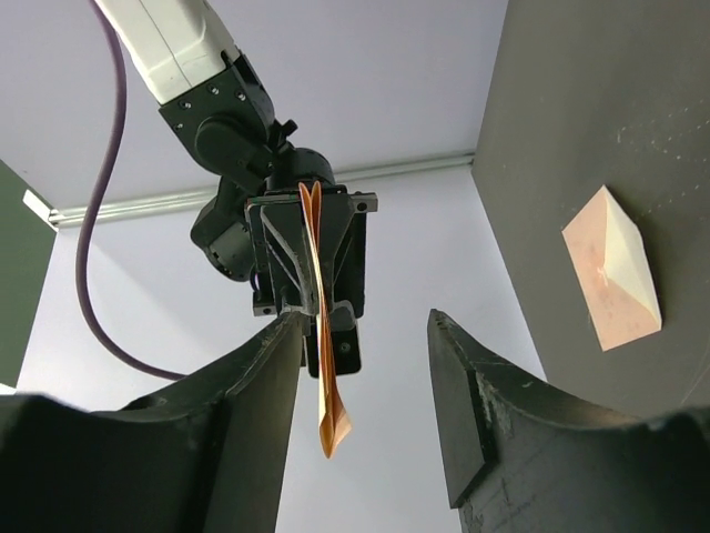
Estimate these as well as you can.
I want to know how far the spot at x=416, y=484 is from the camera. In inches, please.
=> Somewhere near 26.2 inches.
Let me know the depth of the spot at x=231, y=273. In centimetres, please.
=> Depth: 36.9 centimetres.
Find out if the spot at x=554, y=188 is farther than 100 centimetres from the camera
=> no
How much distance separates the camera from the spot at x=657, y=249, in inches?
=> I'd say 15.8 inches.
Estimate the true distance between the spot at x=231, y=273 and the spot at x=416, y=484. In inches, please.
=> About 19.1 inches apart.
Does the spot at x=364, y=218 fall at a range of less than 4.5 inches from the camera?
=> no
